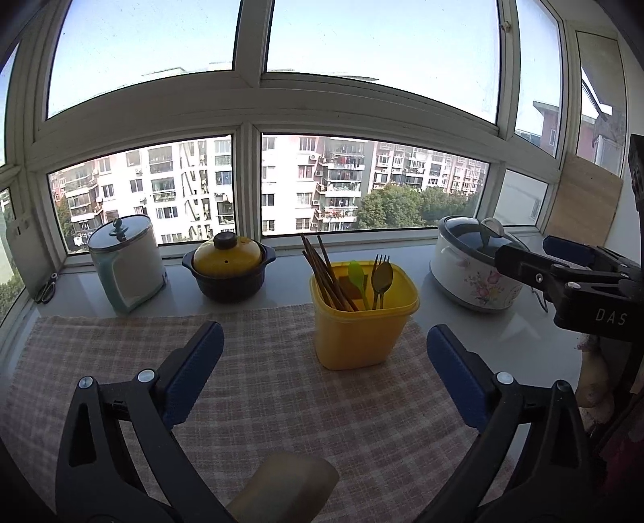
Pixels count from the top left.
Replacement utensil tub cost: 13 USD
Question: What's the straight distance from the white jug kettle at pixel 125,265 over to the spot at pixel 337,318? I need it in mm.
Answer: Just about 411 millimeters.

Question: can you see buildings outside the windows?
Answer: Yes, there are apartment buildings outside.

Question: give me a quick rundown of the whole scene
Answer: A counter by a wide window holds a white kettle-like appliance, a dark pot with a yellow lid, a yellow tub of utensils and a white flowered cooker. A checked cloth covers the front of the surface, with open black gripper jaws above it. Apartment blocks and trees are visible outside.

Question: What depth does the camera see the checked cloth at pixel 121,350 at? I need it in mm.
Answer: Roughly 316 millimeters from the viewpoint.

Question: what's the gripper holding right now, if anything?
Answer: Nothing, the jaws are open and empty.

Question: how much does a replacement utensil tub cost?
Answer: A replacement utensil tub costs 13 USD.

